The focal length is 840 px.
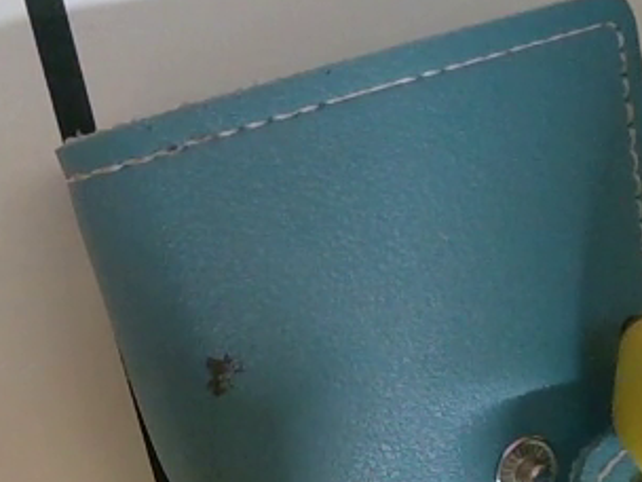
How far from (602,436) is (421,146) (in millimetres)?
44

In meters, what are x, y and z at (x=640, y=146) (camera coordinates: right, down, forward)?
(0.038, -0.011, 0.103)

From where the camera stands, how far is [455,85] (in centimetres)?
9.0

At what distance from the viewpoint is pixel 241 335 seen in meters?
0.081

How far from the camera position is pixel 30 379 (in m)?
0.089

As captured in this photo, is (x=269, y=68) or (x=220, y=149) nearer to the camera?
(x=220, y=149)

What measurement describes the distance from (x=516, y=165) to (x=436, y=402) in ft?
0.090

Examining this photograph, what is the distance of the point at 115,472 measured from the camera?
0.310ft

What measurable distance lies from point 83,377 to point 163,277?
23 millimetres

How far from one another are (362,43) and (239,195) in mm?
34

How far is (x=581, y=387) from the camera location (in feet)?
0.337

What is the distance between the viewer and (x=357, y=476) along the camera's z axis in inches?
3.53

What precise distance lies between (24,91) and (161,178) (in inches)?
0.89

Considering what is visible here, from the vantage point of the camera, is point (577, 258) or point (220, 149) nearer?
point (220, 149)

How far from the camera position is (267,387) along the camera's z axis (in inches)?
3.26

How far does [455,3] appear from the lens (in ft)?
0.359

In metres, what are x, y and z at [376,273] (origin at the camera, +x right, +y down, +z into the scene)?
(0.006, 0.003, 0.087)

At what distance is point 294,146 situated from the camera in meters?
0.082

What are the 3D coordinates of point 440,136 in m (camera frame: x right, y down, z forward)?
(0.012, -0.011, 0.090)

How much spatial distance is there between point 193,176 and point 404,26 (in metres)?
0.042
